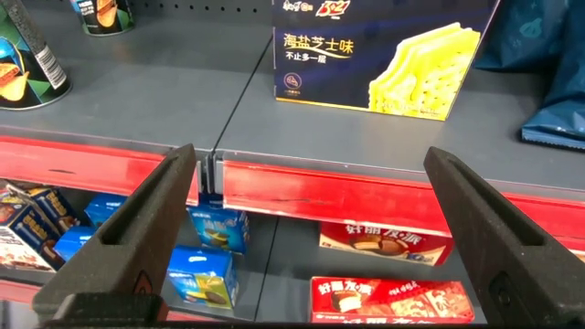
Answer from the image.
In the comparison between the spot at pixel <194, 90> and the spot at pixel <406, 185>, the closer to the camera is the spot at pixel <406, 185>.
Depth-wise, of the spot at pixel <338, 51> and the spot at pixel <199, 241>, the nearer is the spot at pixel <338, 51>.
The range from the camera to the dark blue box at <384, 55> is 25.0 cm.
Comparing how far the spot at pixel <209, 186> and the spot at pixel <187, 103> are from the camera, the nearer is the spot at pixel <209, 186>.
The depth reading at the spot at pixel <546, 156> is 24.0 cm.
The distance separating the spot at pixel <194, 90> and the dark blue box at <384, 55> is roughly 19.5 cm.
